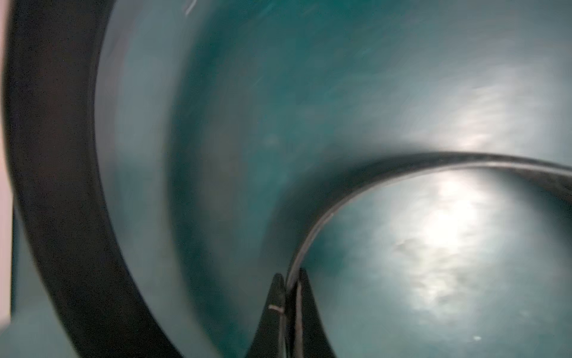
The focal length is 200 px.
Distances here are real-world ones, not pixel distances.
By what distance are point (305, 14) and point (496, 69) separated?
0.079 meters

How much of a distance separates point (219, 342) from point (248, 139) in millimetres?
120

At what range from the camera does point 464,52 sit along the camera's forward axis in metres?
0.077

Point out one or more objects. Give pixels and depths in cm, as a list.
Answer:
- loose belt [390,172]: 8.9 cm

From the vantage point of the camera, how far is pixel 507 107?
0.076 m

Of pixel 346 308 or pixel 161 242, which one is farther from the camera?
pixel 161 242

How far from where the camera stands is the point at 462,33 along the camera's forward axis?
7.7cm

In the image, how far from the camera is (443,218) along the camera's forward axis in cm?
8.5

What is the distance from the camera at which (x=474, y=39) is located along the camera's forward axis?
7.6 cm

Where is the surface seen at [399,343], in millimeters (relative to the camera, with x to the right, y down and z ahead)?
(56, 76, 97)

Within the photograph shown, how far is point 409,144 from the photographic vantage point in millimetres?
86

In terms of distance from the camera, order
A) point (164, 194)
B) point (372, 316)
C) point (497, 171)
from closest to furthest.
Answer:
point (497, 171) < point (372, 316) < point (164, 194)

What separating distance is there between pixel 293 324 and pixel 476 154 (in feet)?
0.318

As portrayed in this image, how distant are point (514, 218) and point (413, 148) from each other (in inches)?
1.77

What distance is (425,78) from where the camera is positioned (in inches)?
3.22

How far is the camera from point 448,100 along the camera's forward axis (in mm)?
80

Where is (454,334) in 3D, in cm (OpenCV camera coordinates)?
(7.7, 6.7, 9.0)

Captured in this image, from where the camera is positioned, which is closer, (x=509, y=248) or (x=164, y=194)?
(x=509, y=248)
